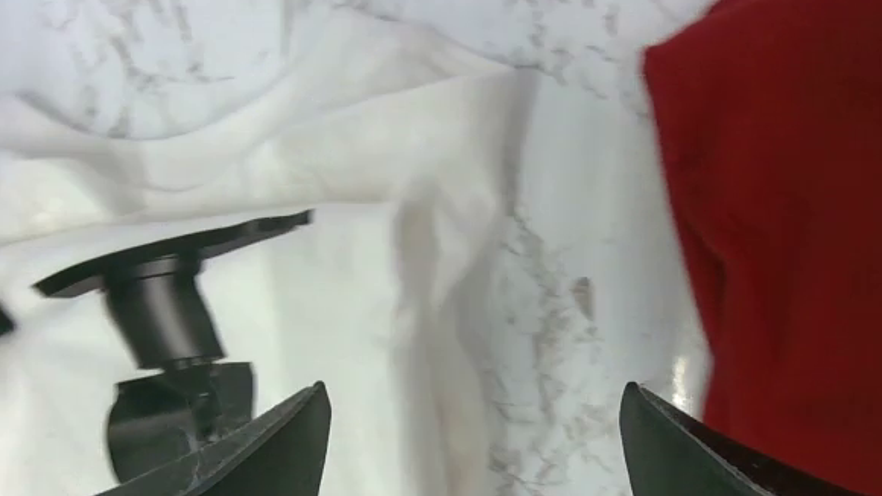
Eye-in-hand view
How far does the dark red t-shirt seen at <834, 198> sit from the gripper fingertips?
It's 11.6 centimetres.
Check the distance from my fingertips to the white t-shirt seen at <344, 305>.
Something like 7.2 centimetres.
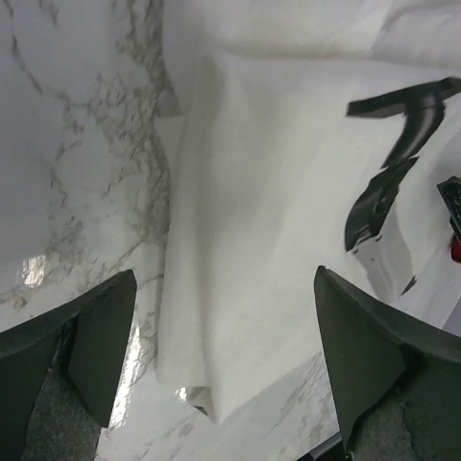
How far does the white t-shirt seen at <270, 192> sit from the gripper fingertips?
It's 4.4 centimetres.
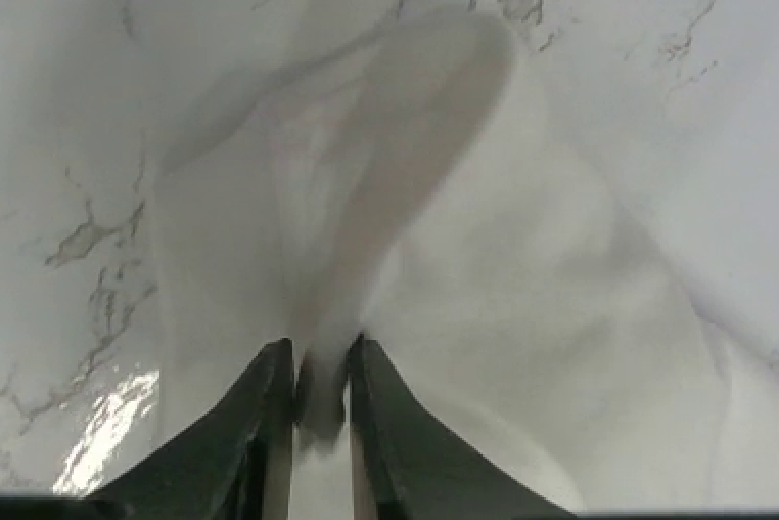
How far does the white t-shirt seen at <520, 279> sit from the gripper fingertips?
It's 5.0 centimetres.
